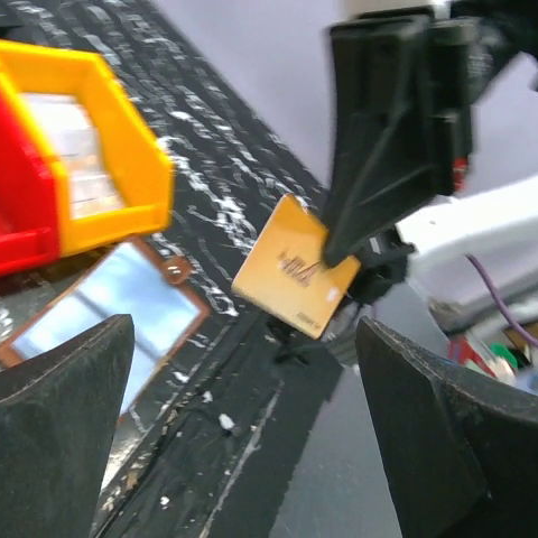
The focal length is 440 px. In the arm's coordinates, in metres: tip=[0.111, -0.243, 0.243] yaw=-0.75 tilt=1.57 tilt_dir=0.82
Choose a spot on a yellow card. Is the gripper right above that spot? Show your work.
Yellow card: pixel (284, 277)
Where the gripper would land: (33, 473)
Offset right in the image: about 0.049 m
Offset up in the image: about 0.065 m
Image right, in the arm's axes = (cos(yaw), sin(yaw)) = (cos(-0.75), sin(-0.75)) = (0.732, -0.682)
Image up, in the arm's axes = (-sin(yaw), cos(yaw)) = (0.682, 0.732)
Move = offset right * image right + offset up * image up = 0.049 * (0.732, -0.682) + 0.065 * (0.682, 0.732) = (0.080, 0.014) m
Goal = tip + move = (0.111, -0.243) + (0.080, 0.014) = (0.191, -0.229) m
Distance to move = sqrt(0.080^2 + 0.014^2) = 0.081 m
Lined up (within 0.02 m)? 0.081 >= 0.02, so no
